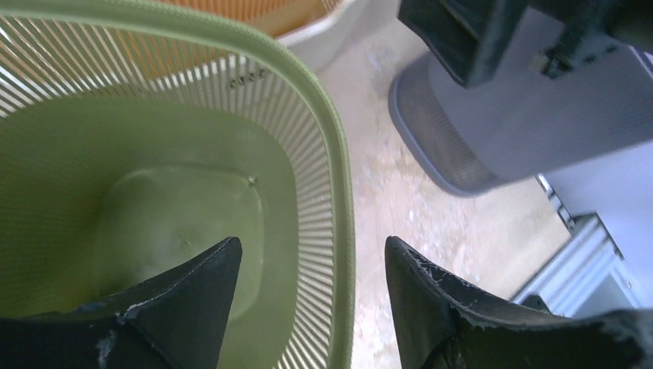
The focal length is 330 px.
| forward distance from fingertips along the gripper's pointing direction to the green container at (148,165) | 21 cm. |
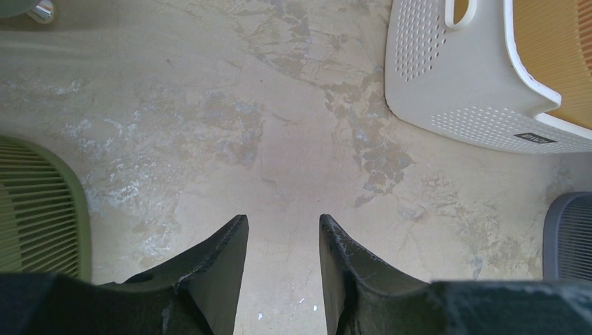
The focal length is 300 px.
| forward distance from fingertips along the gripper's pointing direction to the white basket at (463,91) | 18 cm. |
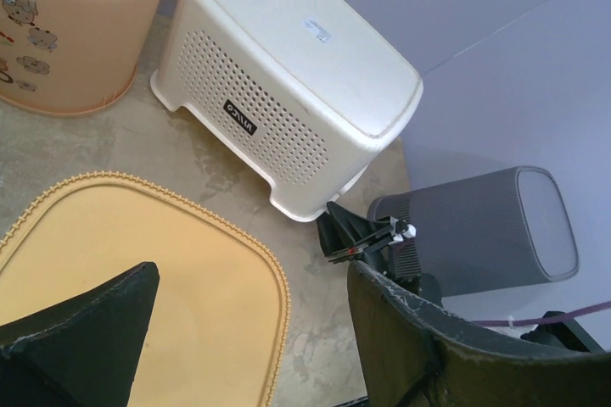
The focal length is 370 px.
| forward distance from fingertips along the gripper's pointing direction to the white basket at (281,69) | 34 cm. |
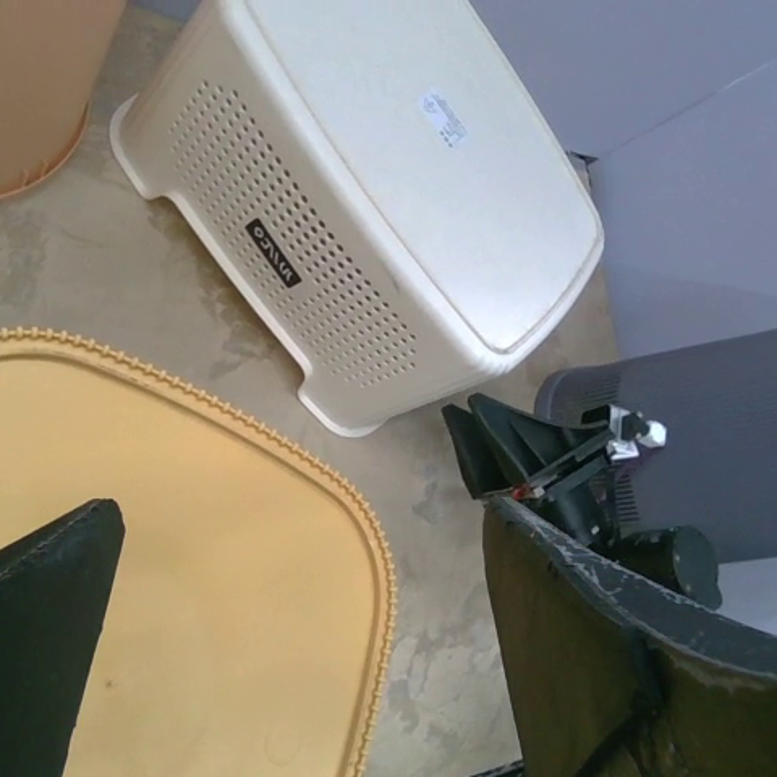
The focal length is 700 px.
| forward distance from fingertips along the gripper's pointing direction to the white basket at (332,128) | 36 cm. |
